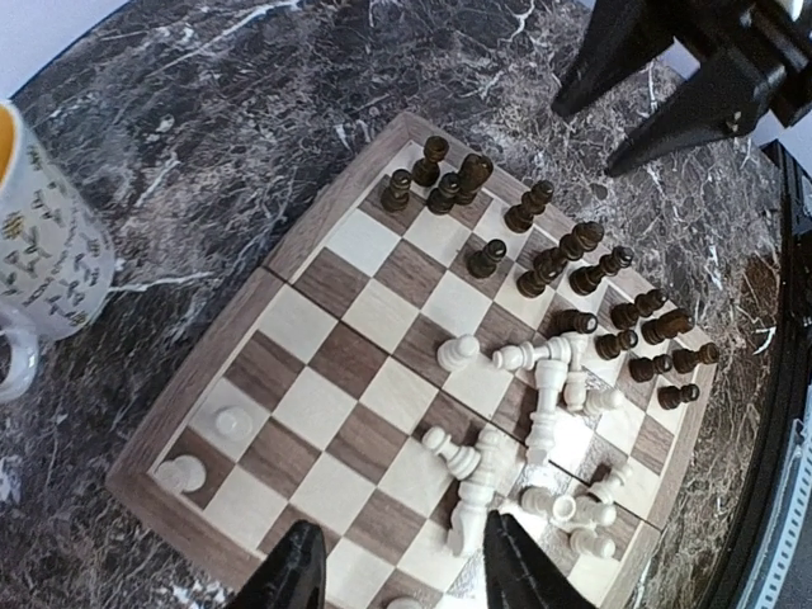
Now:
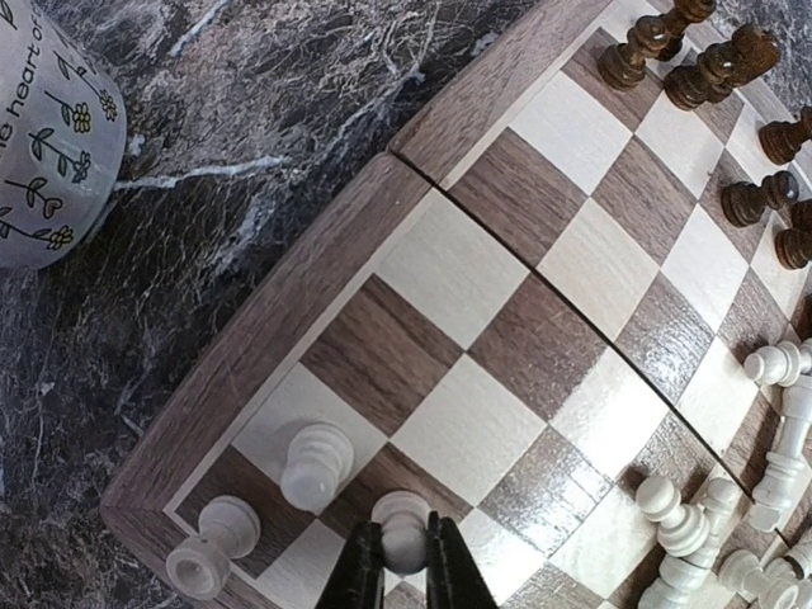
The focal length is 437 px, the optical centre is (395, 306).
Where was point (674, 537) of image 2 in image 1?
[453, 463]
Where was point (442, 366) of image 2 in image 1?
[294, 373]
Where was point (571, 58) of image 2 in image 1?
[364, 199]
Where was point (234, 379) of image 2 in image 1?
[189, 389]
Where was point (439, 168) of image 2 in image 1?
[288, 273]
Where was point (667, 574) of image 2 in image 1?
[462, 493]
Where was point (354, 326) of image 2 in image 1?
[249, 356]
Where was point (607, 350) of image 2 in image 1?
[388, 359]
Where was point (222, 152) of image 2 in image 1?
[173, 270]
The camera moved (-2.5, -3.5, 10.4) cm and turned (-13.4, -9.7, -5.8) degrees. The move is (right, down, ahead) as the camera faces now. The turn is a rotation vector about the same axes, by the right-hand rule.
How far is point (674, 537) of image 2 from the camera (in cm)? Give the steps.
Match in image 1: (453, 463)
Lens distortion: too large to triangulate
Depth by eye ~ 9.6 cm
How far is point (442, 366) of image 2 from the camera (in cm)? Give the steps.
Match in image 1: (294, 373)
Lens distortion: small
Without the rotation = (294, 373) rotated by (13.4, 9.7, 5.8) degrees = (369, 263)
Disparity in y = 263 - 366 = -103 px
Pixels from centre = 263 - 306 = -43 px
Depth = (focal length * move down - pixels from centre * move ahead) / disparity = (437 * (-3.5) - (-43) * 10.4) / (-103) = (-1529.5 - (-447.2)) / (-103) = -1082.3 / (-103) = 10.5 cm
